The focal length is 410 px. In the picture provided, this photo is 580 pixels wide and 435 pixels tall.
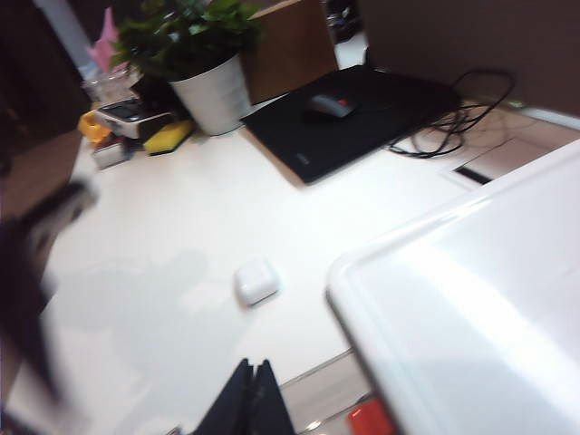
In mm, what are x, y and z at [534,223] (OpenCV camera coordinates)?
(106, 3, 184)

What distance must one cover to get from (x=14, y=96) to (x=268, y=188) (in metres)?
3.305

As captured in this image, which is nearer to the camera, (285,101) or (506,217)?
(506,217)

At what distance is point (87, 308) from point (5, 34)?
3.206m

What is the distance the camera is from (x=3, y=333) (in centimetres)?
18.8

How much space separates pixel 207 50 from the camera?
0.814 meters

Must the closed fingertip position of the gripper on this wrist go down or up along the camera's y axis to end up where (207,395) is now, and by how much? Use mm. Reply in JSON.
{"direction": "down", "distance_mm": 122}

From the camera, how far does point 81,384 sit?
16.89 inches

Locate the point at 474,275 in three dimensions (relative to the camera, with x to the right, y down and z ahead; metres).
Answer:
(0.075, 0.025, 0.173)

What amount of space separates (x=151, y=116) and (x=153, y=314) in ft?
2.112

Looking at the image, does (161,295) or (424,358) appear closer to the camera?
(424,358)

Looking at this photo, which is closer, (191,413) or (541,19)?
(191,413)

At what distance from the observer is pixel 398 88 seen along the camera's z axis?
0.712 m

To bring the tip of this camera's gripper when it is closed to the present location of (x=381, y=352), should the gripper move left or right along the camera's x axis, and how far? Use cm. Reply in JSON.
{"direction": "right", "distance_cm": 4.2}

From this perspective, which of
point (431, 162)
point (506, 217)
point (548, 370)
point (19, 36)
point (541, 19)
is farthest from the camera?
point (19, 36)

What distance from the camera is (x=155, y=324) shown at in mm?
466

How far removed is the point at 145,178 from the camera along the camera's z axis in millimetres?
847

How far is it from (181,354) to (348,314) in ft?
0.953

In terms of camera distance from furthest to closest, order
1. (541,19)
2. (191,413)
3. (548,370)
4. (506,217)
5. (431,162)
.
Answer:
(431,162), (541,19), (191,413), (506,217), (548,370)

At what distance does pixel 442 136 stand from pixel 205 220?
0.365 meters

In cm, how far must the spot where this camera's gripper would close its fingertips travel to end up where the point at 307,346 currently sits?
28.9

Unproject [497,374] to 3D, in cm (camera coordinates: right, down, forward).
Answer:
(6.8, 5.3, 13.8)

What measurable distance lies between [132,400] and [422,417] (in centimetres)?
33.8

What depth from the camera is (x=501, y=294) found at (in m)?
0.162

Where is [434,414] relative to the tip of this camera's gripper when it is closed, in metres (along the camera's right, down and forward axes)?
(0.054, 0.028, 0.039)

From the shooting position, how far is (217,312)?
449 mm

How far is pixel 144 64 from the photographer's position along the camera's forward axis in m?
0.824
